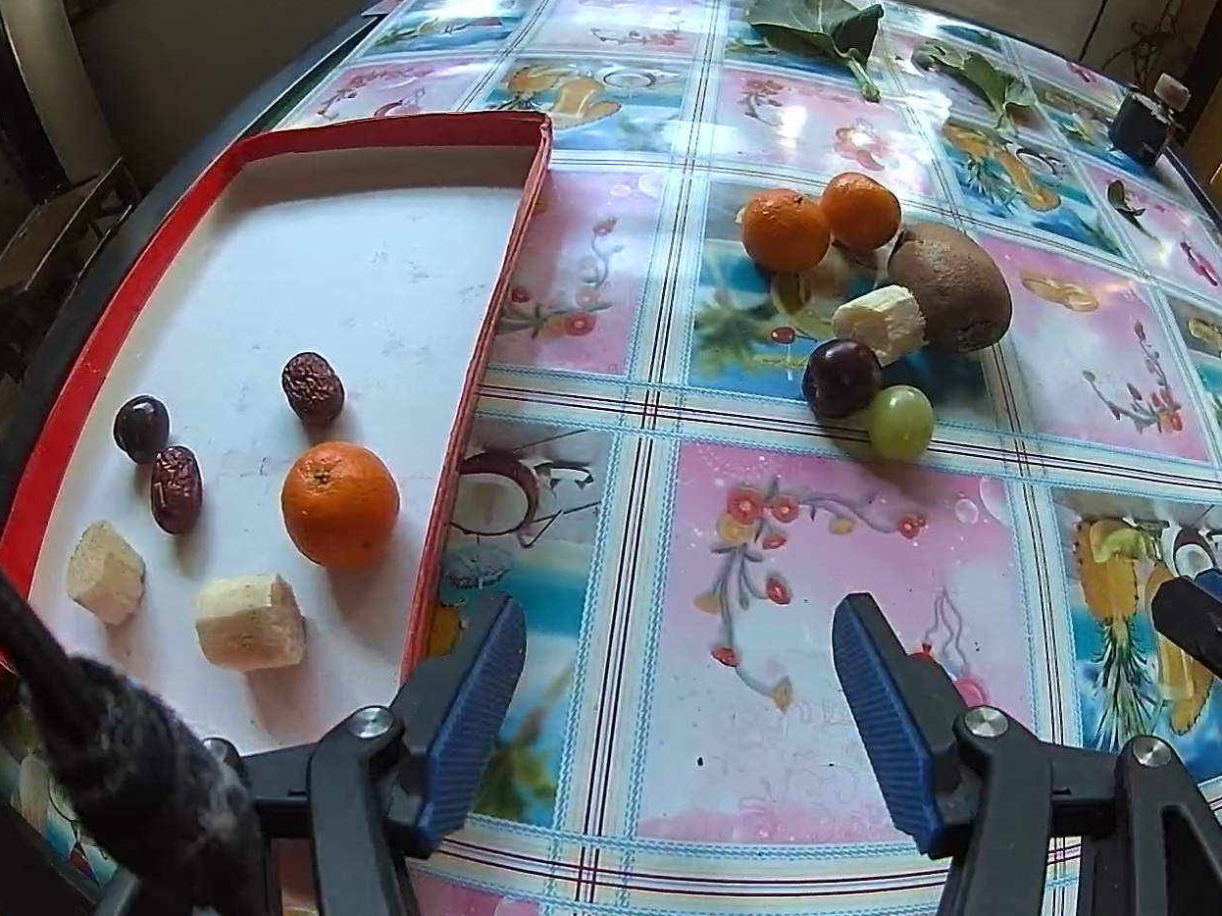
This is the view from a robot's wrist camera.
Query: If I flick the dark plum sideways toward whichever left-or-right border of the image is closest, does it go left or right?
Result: right
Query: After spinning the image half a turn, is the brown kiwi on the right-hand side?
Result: no
